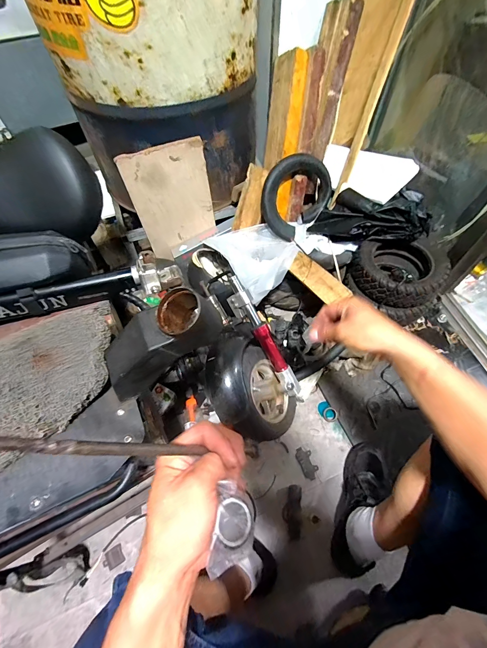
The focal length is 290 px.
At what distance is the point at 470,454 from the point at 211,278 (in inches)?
26.86

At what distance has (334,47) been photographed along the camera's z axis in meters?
0.81

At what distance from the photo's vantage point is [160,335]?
293 mm

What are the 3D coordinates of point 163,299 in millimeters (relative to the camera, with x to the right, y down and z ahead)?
(-81, -25, 299)

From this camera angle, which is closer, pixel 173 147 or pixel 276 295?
pixel 173 147

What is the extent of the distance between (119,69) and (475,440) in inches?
37.11

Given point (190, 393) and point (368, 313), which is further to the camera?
point (190, 393)

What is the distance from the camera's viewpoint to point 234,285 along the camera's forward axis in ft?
2.35

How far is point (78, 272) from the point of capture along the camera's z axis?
0.62 metres

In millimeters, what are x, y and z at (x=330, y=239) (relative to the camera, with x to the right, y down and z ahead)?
(279, -271, 942)

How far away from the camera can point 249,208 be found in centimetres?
94.4

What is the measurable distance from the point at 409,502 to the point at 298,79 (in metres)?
1.08

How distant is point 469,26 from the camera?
82.7 centimetres

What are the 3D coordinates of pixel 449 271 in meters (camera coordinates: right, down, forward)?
(0.576, -0.148, 0.824)

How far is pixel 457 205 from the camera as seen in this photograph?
1.00 metres

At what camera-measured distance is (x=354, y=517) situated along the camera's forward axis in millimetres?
651

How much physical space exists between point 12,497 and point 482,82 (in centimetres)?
152.0

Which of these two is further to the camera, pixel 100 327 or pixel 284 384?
pixel 284 384

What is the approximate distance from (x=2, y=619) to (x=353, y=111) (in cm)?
169.7

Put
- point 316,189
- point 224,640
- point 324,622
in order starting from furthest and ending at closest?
point 316,189, point 324,622, point 224,640

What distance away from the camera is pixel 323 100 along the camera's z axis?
864mm

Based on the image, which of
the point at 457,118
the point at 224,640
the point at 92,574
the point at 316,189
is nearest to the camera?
the point at 224,640

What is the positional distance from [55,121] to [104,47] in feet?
2.39
